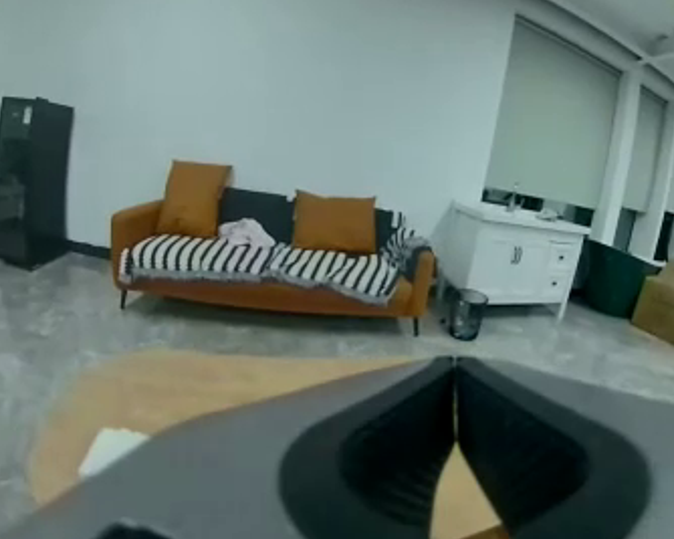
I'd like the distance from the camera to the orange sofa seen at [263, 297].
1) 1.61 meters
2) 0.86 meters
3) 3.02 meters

1

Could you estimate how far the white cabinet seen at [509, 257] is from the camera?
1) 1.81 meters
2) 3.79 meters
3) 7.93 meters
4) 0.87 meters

1

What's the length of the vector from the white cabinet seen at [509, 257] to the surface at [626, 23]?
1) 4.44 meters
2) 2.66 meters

2

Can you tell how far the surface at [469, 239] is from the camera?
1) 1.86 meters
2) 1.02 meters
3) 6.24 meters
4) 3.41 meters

1

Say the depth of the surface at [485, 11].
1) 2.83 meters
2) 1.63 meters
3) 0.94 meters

2

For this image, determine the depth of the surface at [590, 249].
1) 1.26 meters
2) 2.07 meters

2

